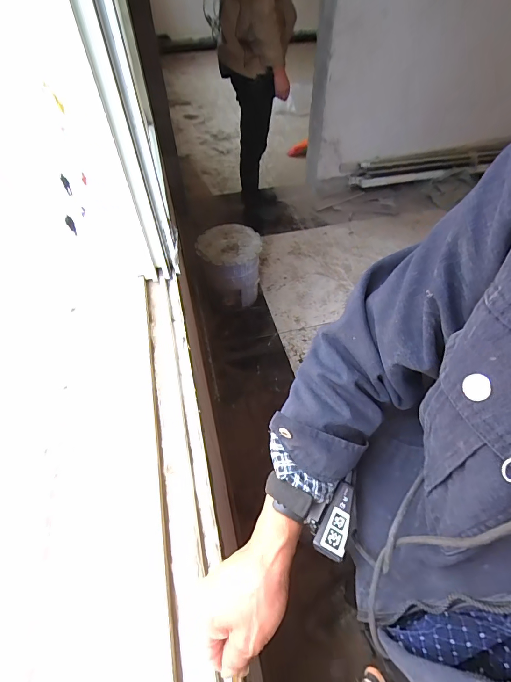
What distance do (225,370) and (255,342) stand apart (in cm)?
20.3

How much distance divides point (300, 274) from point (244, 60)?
1004mm

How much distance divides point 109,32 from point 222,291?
115.5 centimetres

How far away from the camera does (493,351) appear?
0.19 metres

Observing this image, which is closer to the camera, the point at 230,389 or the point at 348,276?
the point at 230,389

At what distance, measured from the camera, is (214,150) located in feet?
8.36

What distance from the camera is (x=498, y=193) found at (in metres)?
0.21

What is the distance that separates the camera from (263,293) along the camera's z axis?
68.91 inches

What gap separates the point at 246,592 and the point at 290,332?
133.8 centimetres

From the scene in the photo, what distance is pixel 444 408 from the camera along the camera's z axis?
23.1 cm

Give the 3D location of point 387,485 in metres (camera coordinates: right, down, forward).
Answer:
(0.146, 0.160, 0.381)

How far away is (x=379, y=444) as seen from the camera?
0.43m

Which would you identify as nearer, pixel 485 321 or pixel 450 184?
pixel 485 321

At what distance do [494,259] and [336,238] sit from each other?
1.96 meters

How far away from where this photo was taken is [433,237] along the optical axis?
27.1 cm

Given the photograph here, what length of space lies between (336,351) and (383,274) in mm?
89

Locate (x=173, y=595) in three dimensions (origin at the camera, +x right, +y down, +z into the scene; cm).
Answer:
(-10.0, 30.9, 41.8)

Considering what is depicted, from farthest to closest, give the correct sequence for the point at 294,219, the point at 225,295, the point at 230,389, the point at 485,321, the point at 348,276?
the point at 294,219 > the point at 348,276 > the point at 225,295 > the point at 230,389 > the point at 485,321

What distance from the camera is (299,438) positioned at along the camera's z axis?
0.33m

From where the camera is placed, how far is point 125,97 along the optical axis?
1.583ft

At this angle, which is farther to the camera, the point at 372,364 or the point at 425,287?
the point at 372,364

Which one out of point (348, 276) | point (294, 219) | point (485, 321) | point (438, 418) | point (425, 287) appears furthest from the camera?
point (294, 219)

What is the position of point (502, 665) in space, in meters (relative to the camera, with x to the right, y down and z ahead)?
(0.168, 0.221, 0.234)
